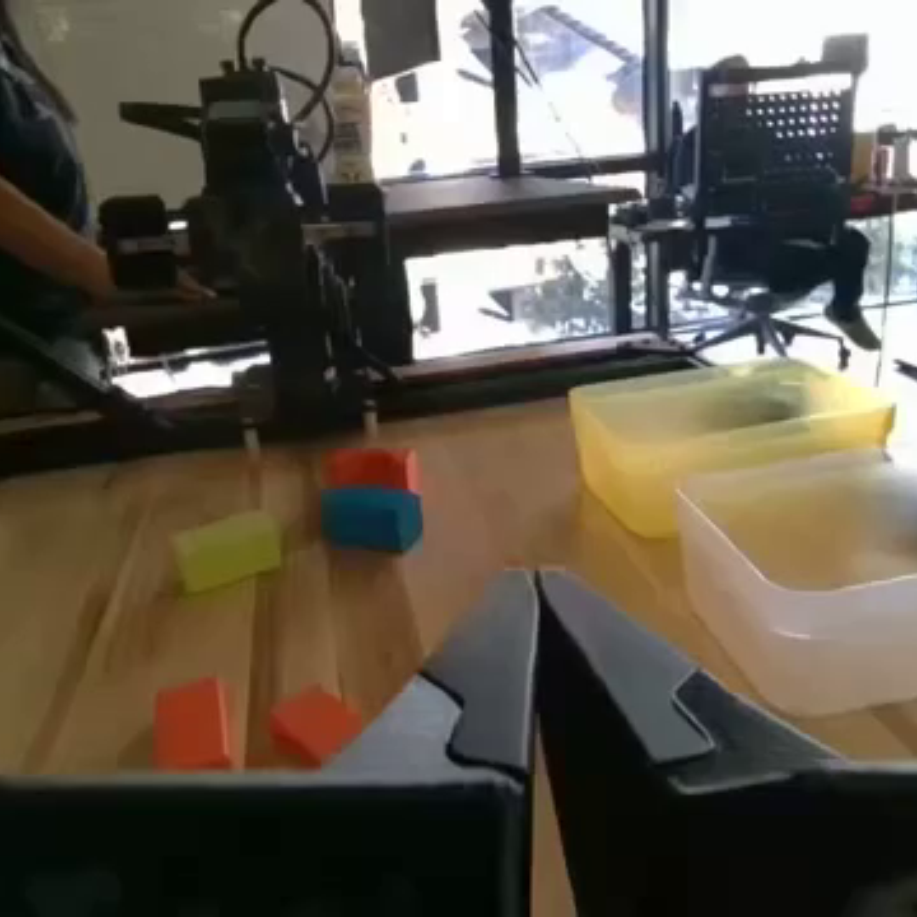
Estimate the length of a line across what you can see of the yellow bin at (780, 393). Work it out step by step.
True size: about 19.7 cm
Edge pixels: (582, 468), (892, 420)
Apparent size = sqrt((892 - 582)^2 + (468 - 420)^2) = 314 px
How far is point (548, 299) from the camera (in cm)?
303.7
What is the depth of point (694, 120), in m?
2.440
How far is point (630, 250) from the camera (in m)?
2.827
